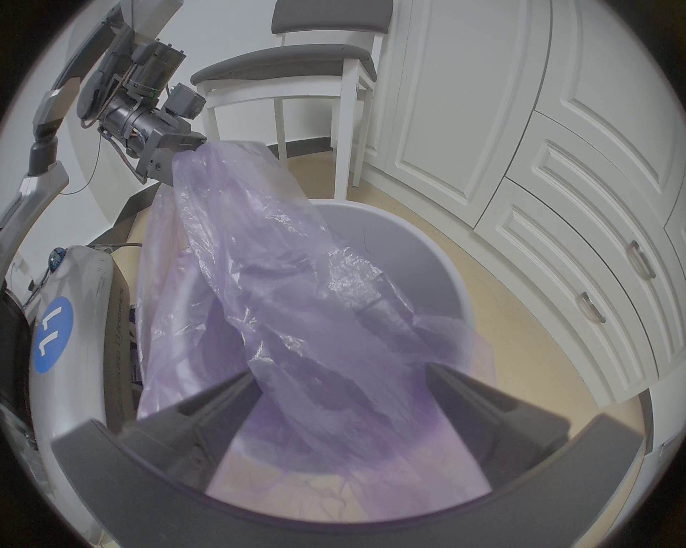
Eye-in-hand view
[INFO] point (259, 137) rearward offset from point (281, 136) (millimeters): 160
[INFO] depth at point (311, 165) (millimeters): 869
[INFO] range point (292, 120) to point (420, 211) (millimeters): 833
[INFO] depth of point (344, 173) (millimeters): 360
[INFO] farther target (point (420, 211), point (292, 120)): point (292, 120)
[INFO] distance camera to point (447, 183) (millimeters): 481
